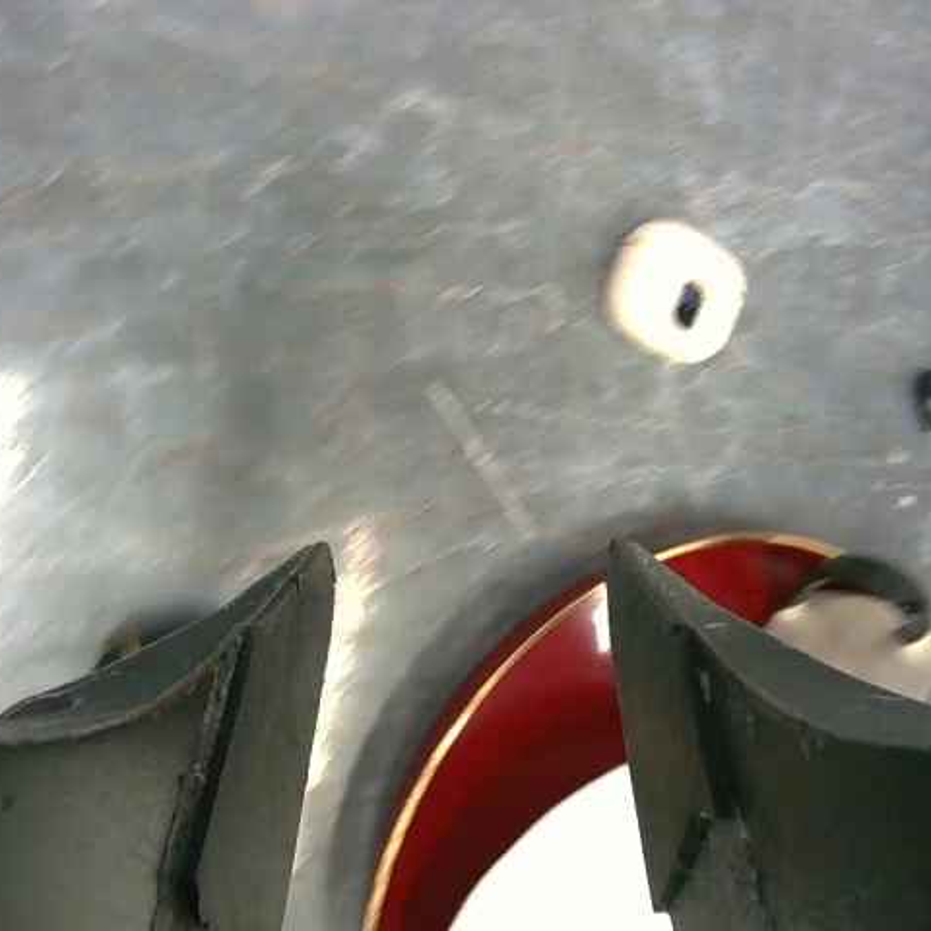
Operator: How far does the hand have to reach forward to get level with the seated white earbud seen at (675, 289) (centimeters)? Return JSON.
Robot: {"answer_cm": 14.3}
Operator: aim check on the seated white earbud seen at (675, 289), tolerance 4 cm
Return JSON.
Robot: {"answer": false}
